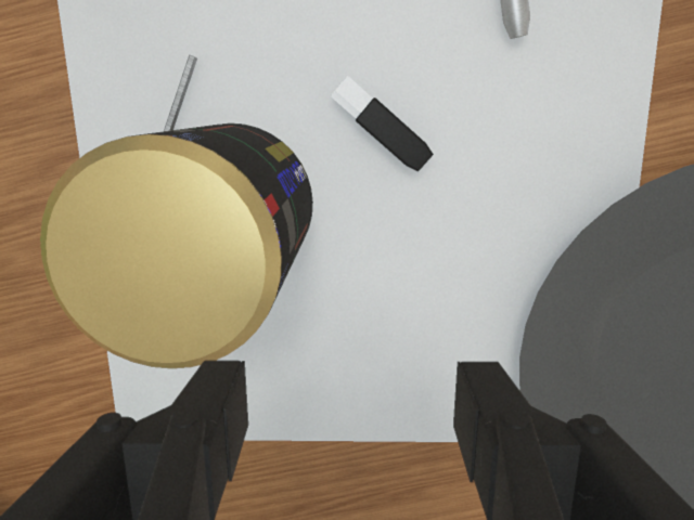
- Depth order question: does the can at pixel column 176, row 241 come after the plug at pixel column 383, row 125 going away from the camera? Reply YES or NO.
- NO.
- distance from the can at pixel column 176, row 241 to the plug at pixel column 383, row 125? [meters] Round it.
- Around 0.12 meters.
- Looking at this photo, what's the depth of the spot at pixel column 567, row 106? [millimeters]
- Around 255 millimeters.
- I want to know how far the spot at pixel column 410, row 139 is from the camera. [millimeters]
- Around 250 millimeters.
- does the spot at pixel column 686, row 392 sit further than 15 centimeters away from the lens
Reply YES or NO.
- YES.
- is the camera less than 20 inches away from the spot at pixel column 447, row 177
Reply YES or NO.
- YES.
